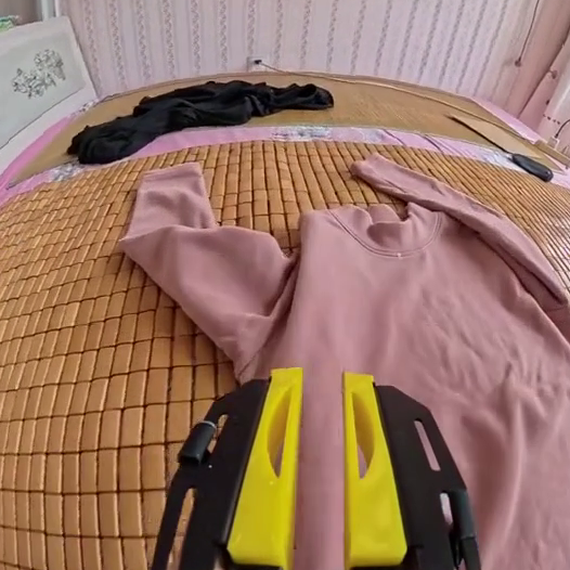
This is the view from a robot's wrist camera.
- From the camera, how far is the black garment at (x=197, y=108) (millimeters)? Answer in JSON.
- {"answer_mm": 826}
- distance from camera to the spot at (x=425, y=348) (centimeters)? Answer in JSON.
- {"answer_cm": 32.2}
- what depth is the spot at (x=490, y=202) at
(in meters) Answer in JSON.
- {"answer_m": 0.616}
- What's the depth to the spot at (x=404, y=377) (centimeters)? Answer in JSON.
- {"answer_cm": 29.7}
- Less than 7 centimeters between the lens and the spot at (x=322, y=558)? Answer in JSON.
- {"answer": false}
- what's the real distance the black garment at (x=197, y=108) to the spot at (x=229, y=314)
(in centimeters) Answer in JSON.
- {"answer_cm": 76.8}
